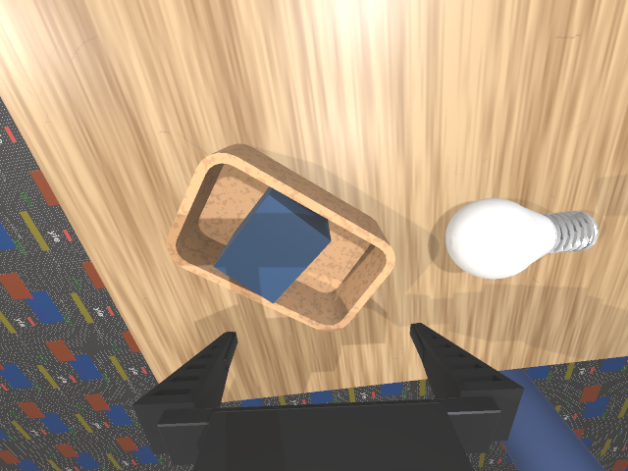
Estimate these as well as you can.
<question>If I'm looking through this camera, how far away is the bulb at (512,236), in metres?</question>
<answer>0.16</answer>
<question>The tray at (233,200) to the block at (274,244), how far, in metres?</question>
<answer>0.06</answer>
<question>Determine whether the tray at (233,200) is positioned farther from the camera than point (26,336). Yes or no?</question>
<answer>No</answer>
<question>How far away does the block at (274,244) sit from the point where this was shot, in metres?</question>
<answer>0.15</answer>
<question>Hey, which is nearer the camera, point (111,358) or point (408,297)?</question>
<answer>point (408,297)</answer>
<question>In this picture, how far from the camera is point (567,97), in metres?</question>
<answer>0.17</answer>
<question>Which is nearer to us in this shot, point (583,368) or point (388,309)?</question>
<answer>point (388,309)</answer>
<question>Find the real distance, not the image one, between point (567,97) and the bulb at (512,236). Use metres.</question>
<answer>0.10</answer>
